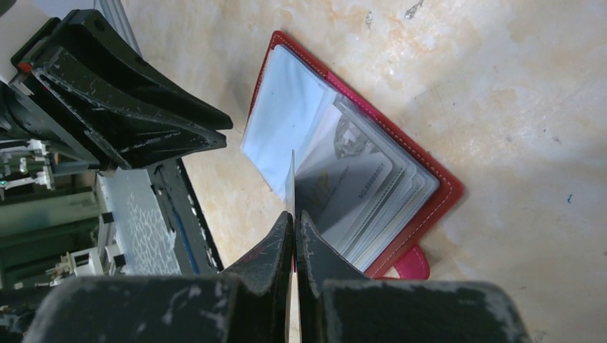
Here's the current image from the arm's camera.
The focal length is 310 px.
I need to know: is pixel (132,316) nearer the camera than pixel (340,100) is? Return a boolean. True
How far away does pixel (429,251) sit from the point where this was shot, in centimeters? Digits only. 15.7
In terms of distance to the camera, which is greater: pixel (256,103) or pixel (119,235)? pixel (119,235)
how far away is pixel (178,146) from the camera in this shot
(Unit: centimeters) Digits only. 24.6
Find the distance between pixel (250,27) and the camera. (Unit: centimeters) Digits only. 23.9
